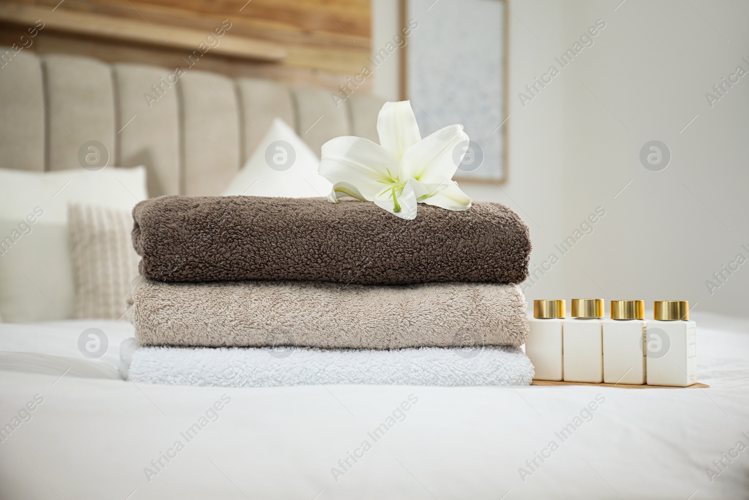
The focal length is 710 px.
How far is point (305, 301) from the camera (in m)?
0.585
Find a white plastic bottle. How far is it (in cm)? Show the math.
Position in the image: (671, 345)
Edges: (670, 301), (672, 386)
Apparent size = sqrt((672 - 670)^2 + (386 - 301)^2) = 85 px
Actual size ≈ 7.0 cm
Distance from the camera = focal length * actual size / apparent size = 710 * 7.0 / 85 = 58.5 cm
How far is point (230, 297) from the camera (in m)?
0.583
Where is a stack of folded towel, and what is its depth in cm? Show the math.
Position in the image: (327, 292)
Edges: (133, 289), (522, 298)
Apparent size = sqrt((522 - 133)^2 + (298 - 289)^2) = 389 px
Actual size ≈ 32.2 cm
Distance from the camera = focal length * actual size / apparent size = 710 * 32.2 / 389 = 58.8 cm
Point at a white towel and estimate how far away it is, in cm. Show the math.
Position in the image: (326, 366)
Edges: (123, 363), (530, 366)
Apparent size = sqrt((530 - 123)^2 + (366 - 363)^2) = 407 px
Actual size ≈ 33.2 cm
Distance from the camera = focal length * actual size / apparent size = 710 * 33.2 / 407 = 57.9 cm
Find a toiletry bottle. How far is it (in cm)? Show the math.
Position in the image: (583, 342)
Edges: (581, 382), (586, 298)
Apparent size = sqrt((586 - 581)^2 + (382 - 298)^2) = 84 px
Actual size ≈ 7.1 cm
Distance from the camera = focal length * actual size / apparent size = 710 * 7.1 / 84 = 60.0 cm
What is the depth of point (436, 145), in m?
0.631
